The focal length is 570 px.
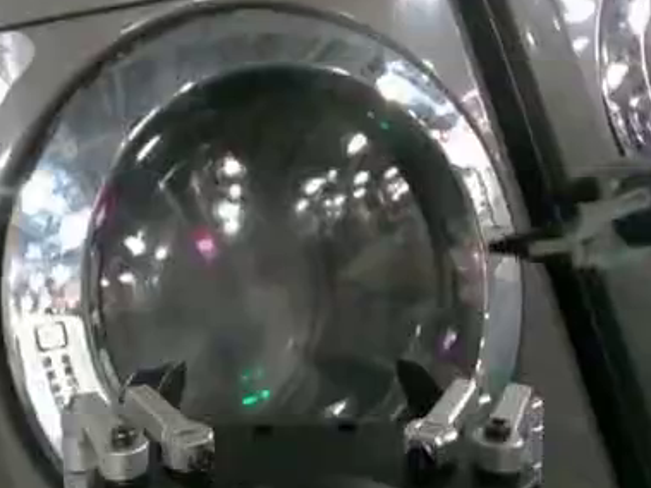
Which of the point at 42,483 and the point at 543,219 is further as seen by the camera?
the point at 543,219

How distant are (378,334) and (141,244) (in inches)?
10.62

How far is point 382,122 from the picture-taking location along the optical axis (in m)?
0.624

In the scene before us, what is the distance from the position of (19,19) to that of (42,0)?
28 millimetres

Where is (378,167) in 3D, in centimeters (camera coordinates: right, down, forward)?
(5.7, -8.4, 63.3)

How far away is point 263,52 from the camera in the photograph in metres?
0.570

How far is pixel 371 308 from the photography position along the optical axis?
62.5 cm

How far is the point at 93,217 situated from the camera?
1.624ft

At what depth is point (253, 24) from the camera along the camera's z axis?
1.867ft

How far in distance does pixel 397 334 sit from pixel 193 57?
36.1 cm

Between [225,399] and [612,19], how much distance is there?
777mm

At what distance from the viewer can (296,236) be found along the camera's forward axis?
0.597 m

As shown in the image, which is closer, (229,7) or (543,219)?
(229,7)

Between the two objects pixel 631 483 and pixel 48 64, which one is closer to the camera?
pixel 48 64

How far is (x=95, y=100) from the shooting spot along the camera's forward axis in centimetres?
49.5

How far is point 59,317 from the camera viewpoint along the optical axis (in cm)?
47.4

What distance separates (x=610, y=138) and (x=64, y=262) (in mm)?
720

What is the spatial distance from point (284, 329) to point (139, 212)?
0.613ft

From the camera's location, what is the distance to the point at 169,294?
0.535 meters

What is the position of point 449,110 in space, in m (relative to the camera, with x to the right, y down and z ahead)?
(0.136, -0.149, 0.648)

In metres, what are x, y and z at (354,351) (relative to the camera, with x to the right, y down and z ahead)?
(0.029, 0.114, 0.611)
